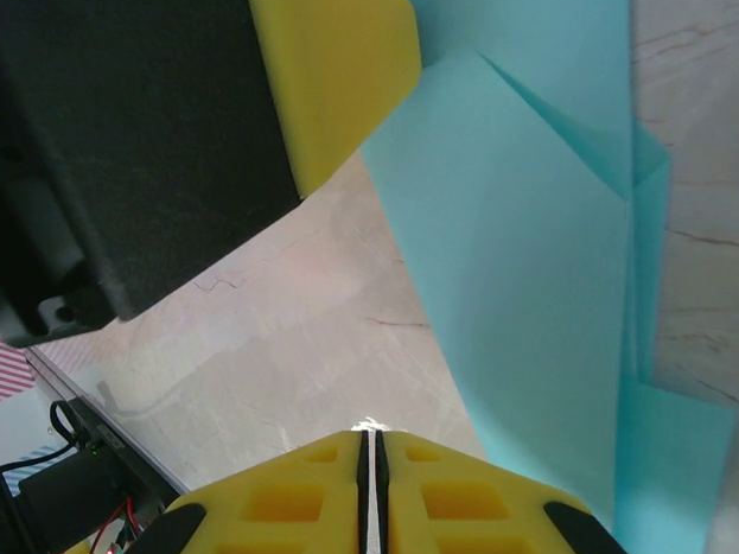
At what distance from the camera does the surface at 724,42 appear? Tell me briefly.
The surface at 724,42 sits 6.4 centimeters from the camera.

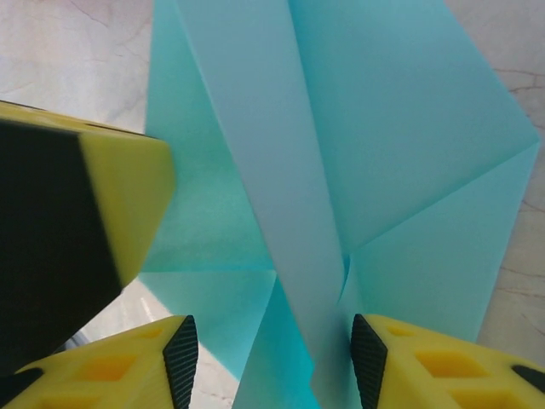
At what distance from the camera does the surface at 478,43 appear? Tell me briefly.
The surface at 478,43 sits 7.4 centimeters from the camera.

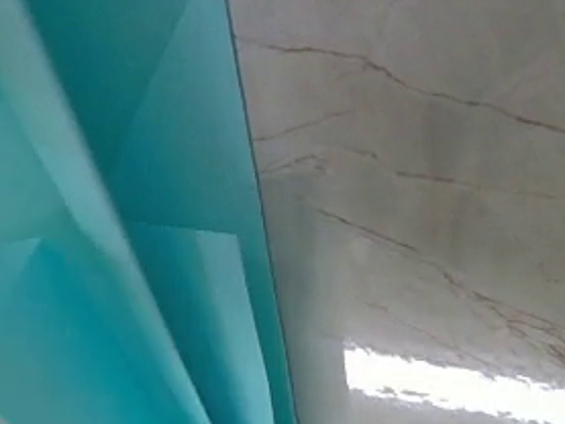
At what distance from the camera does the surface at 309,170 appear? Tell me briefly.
The surface at 309,170 sits 12.4 centimeters from the camera.

